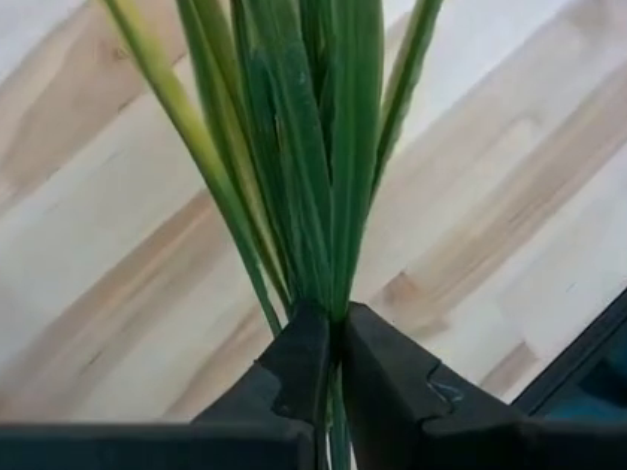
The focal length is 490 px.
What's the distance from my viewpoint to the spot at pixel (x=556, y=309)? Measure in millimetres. 255
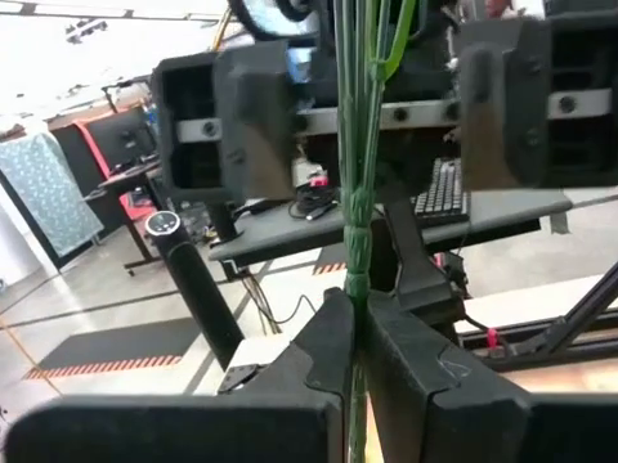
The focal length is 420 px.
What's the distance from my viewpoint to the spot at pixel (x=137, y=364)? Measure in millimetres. 2745
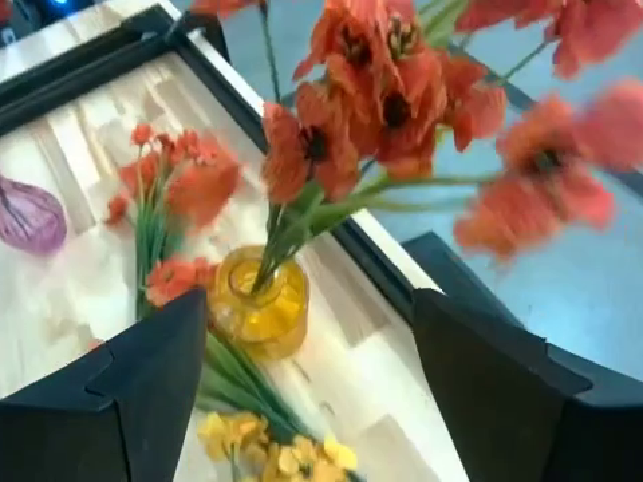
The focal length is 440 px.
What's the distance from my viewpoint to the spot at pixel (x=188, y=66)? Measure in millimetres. 535
